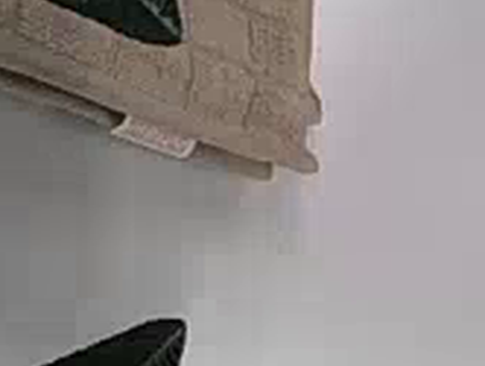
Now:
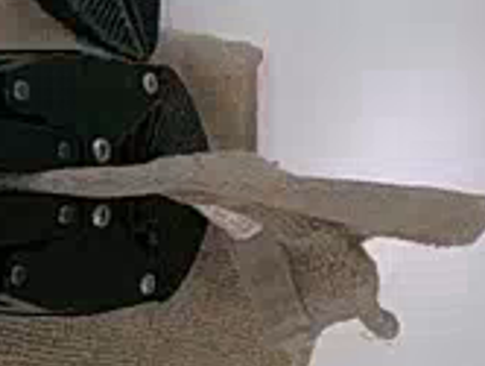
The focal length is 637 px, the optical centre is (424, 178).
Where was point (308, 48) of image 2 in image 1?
out of view
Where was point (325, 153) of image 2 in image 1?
out of view
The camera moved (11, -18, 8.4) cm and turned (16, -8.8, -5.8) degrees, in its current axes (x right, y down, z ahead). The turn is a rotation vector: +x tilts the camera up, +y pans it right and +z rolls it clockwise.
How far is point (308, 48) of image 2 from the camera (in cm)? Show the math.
Match in image 1: out of view, so can't triangulate
Depth by eye ≈ 40.3 cm
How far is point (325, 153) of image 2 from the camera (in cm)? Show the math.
Match in image 1: out of view, so can't triangulate
Depth by eye ≈ 38.6 cm
